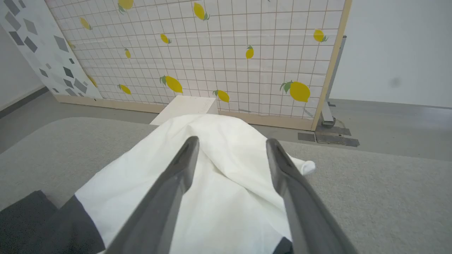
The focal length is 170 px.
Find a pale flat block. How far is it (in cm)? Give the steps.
Pixel: (187, 107)
Edges: (160, 111), (216, 100)
Apparent size = √((216 − 160)² + (111 − 100)²) = 57 px
Real size ≈ 26.6 cm
Distance from the camera = focal length × real size / apparent size = 170 × 26.6 / 57 = 79.3 cm
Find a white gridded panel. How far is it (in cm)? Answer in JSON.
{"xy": [211, 53], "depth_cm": 70.6}
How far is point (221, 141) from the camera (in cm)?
23.4
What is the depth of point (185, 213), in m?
0.18
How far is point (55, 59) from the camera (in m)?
0.99
